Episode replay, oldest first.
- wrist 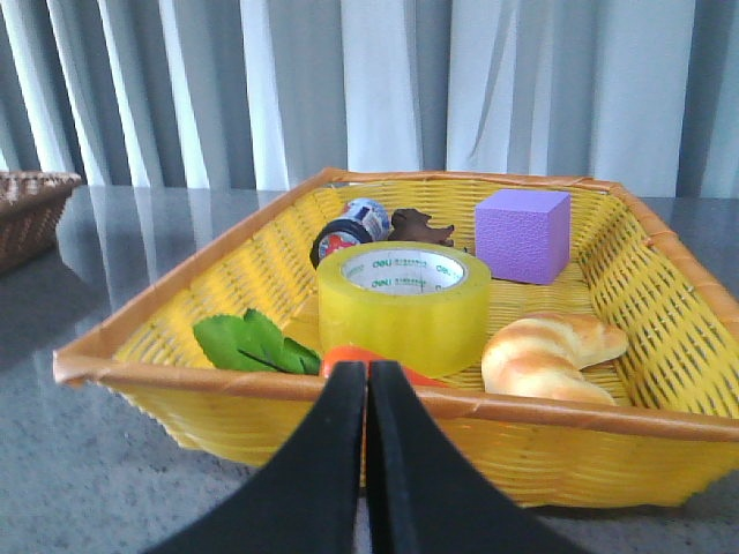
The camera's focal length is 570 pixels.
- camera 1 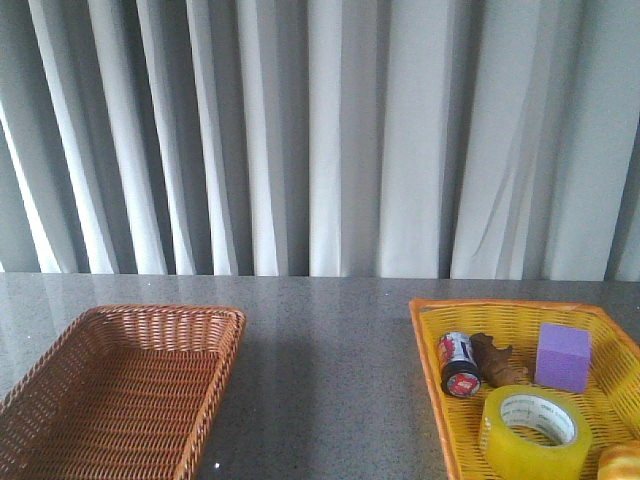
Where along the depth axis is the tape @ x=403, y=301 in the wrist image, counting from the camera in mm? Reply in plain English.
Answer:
Along the camera's viewing axis, the tape @ x=403, y=301 in the wrist image is 311 mm out.
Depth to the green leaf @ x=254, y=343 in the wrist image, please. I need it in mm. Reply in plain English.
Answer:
From the lens, the green leaf @ x=254, y=343 in the wrist image is about 281 mm away.
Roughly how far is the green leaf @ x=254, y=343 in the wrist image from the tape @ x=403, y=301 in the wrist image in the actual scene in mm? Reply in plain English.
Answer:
The distance separating the green leaf @ x=254, y=343 in the wrist image and the tape @ x=403, y=301 in the wrist image is roughly 83 mm.
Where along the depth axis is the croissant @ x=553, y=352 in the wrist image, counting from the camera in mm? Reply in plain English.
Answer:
Looking through the camera, the croissant @ x=553, y=352 in the wrist image is about 284 mm away.
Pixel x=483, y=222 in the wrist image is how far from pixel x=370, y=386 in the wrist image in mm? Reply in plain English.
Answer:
Between pixel x=370, y=386 in the wrist image and pixel x=483, y=222 in the wrist image, the distance is 362 mm.
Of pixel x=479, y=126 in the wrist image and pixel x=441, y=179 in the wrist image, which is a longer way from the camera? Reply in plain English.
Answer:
From the camera's viewpoint, the farther of pixel x=479, y=126 in the wrist image and pixel x=441, y=179 in the wrist image is pixel x=479, y=126 in the wrist image.
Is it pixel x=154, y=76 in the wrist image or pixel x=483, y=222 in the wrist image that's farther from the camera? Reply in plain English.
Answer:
Ranking pixel x=154, y=76 in the wrist image and pixel x=483, y=222 in the wrist image by depth, the farther comes out as pixel x=154, y=76 in the wrist image.
